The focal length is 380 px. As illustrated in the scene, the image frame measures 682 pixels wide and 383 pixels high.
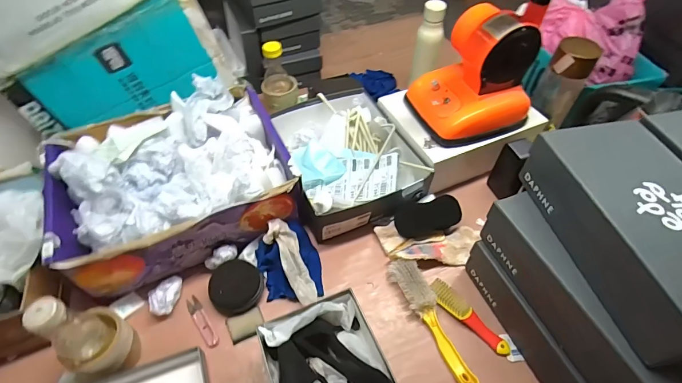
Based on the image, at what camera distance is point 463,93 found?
0.733 meters

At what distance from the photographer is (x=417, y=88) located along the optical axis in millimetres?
801

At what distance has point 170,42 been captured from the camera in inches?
27.99

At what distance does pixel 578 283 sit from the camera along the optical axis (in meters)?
0.492

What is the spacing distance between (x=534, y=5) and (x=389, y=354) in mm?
645

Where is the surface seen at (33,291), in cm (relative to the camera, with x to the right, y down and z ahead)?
(-47.2, 15.3, 57.9)

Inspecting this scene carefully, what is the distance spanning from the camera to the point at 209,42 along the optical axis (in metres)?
0.739

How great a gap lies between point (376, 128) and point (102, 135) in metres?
0.563

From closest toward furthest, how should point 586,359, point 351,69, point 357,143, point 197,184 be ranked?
point 586,359
point 197,184
point 357,143
point 351,69

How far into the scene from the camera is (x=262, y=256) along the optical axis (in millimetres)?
690

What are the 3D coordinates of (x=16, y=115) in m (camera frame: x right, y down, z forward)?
(-0.591, -0.139, 0.686)

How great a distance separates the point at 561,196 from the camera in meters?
0.510

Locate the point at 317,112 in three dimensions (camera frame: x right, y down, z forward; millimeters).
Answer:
(-55, -187, 895)

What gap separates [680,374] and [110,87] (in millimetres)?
1022

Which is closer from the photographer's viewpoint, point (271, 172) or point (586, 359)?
point (586, 359)

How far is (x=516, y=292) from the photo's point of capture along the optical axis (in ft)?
1.911

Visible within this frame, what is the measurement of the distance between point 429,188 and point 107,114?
0.657m

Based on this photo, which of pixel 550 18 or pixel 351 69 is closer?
pixel 550 18

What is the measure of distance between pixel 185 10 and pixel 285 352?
0.615m

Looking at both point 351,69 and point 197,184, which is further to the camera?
point 351,69

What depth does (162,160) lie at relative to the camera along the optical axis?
0.708 meters

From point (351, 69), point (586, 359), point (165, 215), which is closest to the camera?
point (586, 359)

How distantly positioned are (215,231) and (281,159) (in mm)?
172
